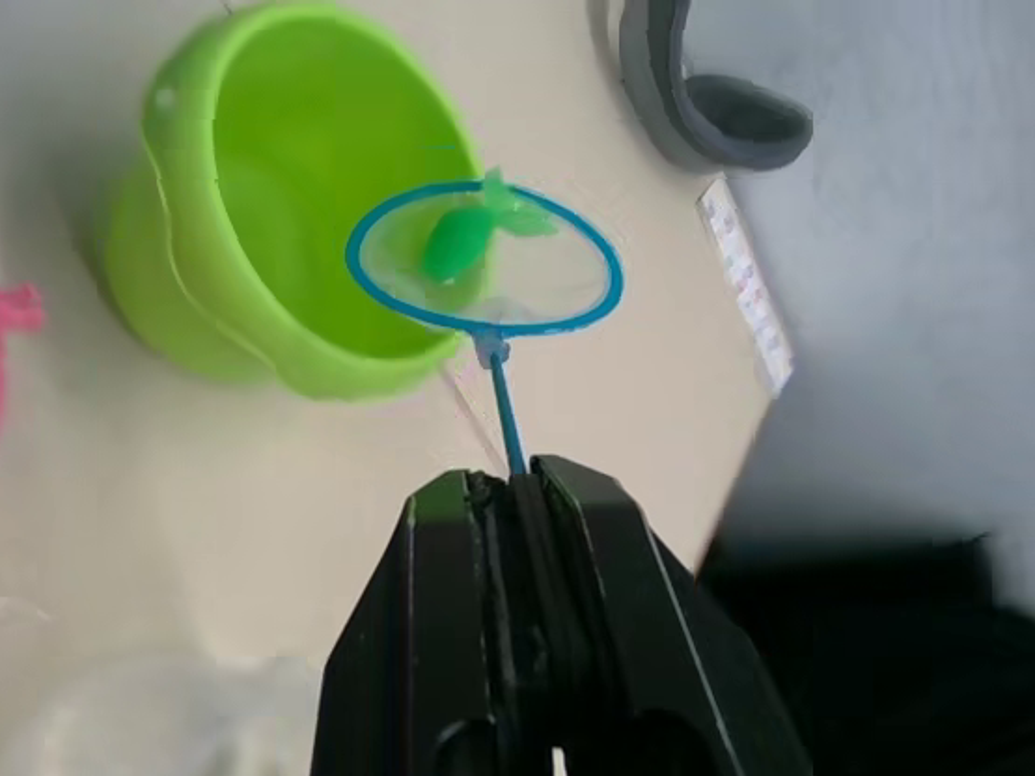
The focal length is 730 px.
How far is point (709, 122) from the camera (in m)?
0.565
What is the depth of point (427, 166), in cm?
25.7
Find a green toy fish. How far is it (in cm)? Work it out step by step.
Location: (461, 237)
Endpoints: (425, 247), (526, 200)
Size in the image = √((526 − 425)² + (247 − 200)²) = 111 px
True size ≈ 3.3 cm
Depth = focal length × true size ÷ size in the image = 730 × 3.3 ÷ 111 = 21.7 cm
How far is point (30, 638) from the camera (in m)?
0.226
